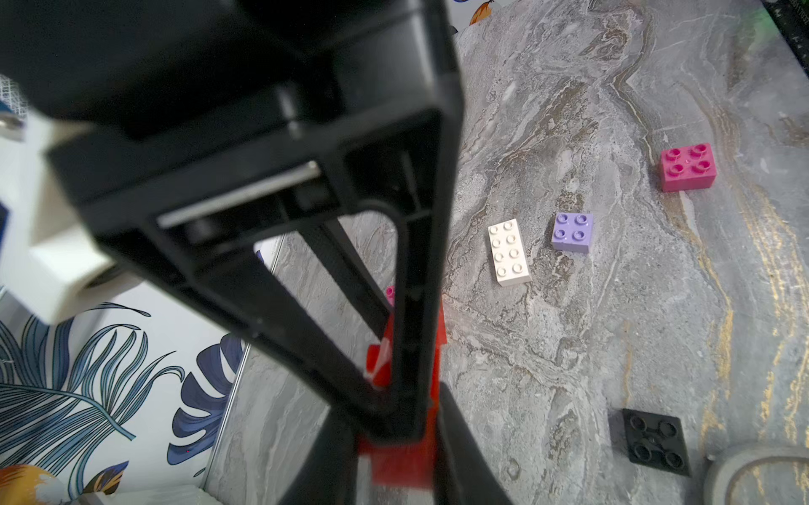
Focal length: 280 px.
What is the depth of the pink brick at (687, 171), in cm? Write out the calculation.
True span ≈ 3.6 cm
Endpoints: (685, 147), (690, 189)
Apparent span = √((690 - 685)² + (189 - 147)²) = 42 px
Distance from the camera = focal length · true span / apparent span = 280 · 3.6 / 42 = 24.0 cm
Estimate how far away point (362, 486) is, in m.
0.311
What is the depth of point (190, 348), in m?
0.503
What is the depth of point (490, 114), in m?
0.424
